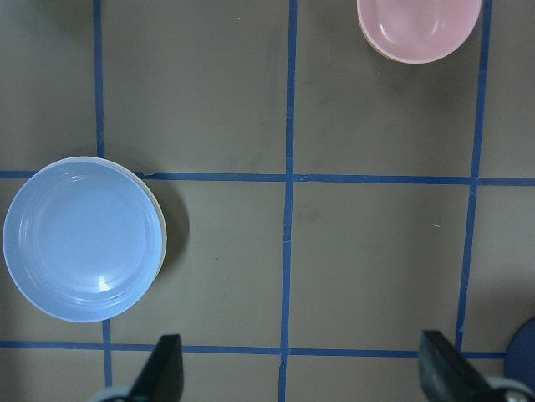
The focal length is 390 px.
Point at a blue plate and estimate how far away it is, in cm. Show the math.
Pixel: (84, 226)
Edges: (26, 296), (141, 181)
Span in the image = √((141 − 26)² + (296 − 181)²) = 163 px
Actual span ≈ 21.0 cm
Depth = focal length × actual span / span in the image = 390 × 21.0 / 163 = 50.2 cm
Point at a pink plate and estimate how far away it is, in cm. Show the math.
Pixel: (411, 31)
Edges: (363, 31), (471, 31)
Span in the image = 471 − 363 = 108 px
Actual span ≈ 11.8 cm
Depth = focal length × actual span / span in the image = 390 × 11.8 / 108 = 42.6 cm
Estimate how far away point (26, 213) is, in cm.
50.1
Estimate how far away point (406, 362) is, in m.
0.532
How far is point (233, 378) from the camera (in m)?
0.543
